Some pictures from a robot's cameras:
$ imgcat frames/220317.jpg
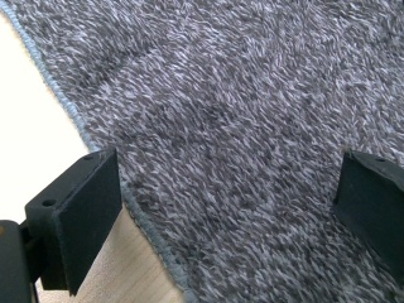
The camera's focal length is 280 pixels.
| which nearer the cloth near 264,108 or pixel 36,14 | cloth near 264,108 |
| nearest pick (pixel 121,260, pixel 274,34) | pixel 121,260 |
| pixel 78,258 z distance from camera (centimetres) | 6.7 |
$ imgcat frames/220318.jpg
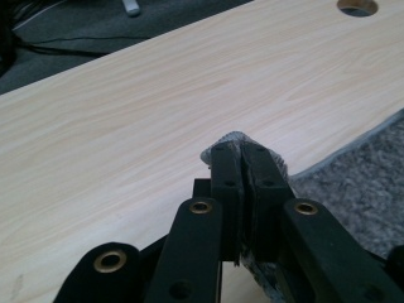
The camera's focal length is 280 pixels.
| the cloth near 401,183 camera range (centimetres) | 21.0 |
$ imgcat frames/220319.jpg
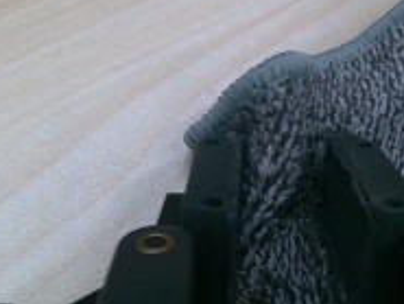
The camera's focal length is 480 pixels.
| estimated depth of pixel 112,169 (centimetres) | 12.0 |
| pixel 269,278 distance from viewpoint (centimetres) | 8.7 |
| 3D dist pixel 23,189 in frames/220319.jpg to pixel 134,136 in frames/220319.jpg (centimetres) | 2.9 |
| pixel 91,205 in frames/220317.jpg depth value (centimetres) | 7.3 |
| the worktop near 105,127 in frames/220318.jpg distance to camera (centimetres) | 28.0 |
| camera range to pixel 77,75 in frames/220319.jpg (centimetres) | 13.1 |
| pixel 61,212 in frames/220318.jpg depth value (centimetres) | 23.5 |
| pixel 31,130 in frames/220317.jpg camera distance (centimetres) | 11.9 |
